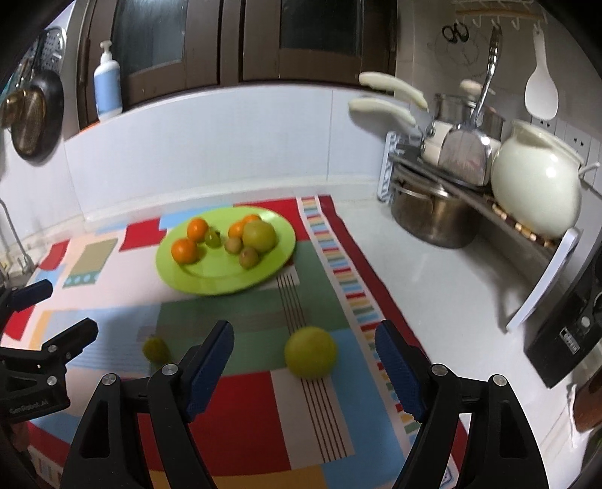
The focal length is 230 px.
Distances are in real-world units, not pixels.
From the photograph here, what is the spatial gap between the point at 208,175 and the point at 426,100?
0.500 meters

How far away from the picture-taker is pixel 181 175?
39.3 cm

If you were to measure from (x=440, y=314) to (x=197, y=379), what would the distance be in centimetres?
29.1

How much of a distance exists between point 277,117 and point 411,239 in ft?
1.104

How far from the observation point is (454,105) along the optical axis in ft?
0.880

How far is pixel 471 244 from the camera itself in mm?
394

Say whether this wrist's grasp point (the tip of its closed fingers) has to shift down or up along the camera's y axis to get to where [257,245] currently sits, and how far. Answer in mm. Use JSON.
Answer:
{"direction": "up", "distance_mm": 54}

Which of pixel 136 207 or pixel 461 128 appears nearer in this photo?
pixel 461 128

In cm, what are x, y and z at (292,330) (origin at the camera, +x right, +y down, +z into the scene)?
(-1.2, 7.9, 24.3)

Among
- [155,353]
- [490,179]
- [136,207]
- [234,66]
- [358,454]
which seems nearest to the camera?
[358,454]

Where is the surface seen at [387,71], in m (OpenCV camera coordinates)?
(0.199, -0.445, 0.392)

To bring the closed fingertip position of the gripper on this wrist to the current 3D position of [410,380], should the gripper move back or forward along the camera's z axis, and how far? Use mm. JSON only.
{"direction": "back", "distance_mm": 60}

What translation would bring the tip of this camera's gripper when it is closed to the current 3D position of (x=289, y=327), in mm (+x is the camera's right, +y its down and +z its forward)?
(-17, 39, 117)

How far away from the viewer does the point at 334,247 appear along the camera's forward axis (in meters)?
0.363

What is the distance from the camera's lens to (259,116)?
364 mm

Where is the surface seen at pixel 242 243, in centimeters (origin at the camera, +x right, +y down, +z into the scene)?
(-9.1, -2.2, 33.0)

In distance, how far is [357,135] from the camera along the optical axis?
1.408 ft

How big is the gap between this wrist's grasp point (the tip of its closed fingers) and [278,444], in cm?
12.2

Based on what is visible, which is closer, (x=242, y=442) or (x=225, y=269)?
(x=242, y=442)

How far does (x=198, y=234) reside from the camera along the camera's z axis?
33.8cm

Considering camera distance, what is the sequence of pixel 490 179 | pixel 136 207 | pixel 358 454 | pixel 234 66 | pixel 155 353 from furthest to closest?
pixel 136 207 → pixel 234 66 → pixel 490 179 → pixel 155 353 → pixel 358 454

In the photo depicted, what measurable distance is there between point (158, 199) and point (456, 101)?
597mm

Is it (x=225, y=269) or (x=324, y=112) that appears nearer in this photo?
(x=225, y=269)

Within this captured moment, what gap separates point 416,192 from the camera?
13.97 inches

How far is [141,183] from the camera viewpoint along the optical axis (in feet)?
1.223

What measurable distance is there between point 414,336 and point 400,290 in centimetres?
7.5

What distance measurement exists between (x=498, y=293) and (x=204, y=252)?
0.490m
